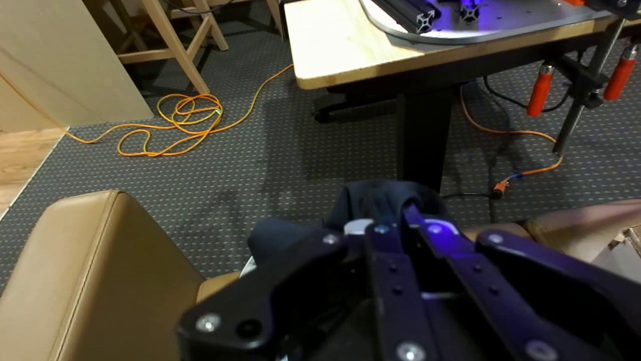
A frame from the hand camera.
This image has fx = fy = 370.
[request] Does the hoodie located at (380, 195) appear closer to the camera than the armrest located at (125, 271) in this picture?
[reply] Yes.
[request] From where this photo was taken, how far away is point (446, 106)?
[reply] 0.560m.
[request] Estimate the real-world distance between the armrest located at (125, 271) and the hoodie located at (380, 195).
[reply] 0.386m.
[request] Need depth of point (438, 34) from the camera.
[reply] 0.440m.
[request] What's the camera depth reading for point (54, 312)?
[reply] 0.350m.
[request] From where this photo was taken, how far away is point (508, 160)?
[reply] 0.998m.
[request] I need to know which of point (26, 46) and point (295, 206) is farther from the camera.
[reply] Point (26, 46).
